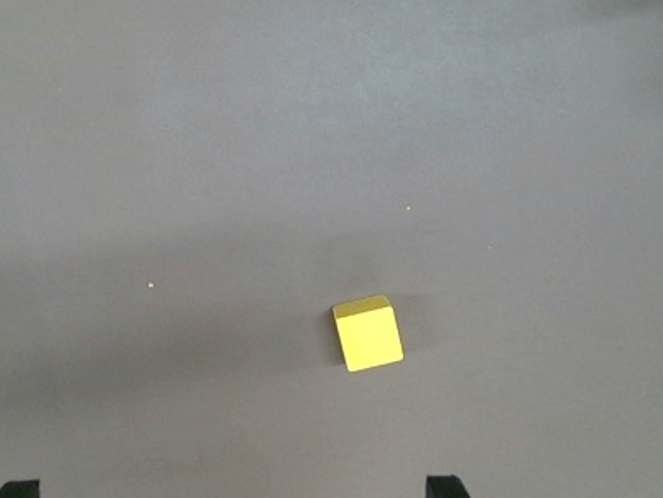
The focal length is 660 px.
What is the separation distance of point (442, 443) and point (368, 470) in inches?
2.98

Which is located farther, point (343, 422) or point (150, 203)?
point (343, 422)

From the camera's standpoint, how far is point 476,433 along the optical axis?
632 millimetres

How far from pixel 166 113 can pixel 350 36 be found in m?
0.17

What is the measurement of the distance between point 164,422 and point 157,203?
21.1 centimetres

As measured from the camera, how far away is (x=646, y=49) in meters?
0.58

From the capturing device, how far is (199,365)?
1.989ft

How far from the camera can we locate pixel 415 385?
62.1 centimetres

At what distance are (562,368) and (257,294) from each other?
29.3cm

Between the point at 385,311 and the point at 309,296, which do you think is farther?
the point at 309,296

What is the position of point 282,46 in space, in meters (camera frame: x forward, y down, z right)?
(0.563, -0.175, -0.043)

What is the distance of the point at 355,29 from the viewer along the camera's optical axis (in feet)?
1.85

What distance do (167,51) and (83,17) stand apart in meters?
0.08

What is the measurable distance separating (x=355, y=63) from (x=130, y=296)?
0.29 m

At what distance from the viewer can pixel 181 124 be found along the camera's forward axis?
56.9 centimetres

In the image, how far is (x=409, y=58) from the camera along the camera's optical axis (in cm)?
57.1

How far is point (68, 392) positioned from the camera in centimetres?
60.4

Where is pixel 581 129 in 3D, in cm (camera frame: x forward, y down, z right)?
(58.9, -10.5, 21.7)

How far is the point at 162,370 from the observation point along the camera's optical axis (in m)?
0.60

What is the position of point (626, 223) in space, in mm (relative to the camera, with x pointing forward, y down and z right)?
(605, -23, 263)
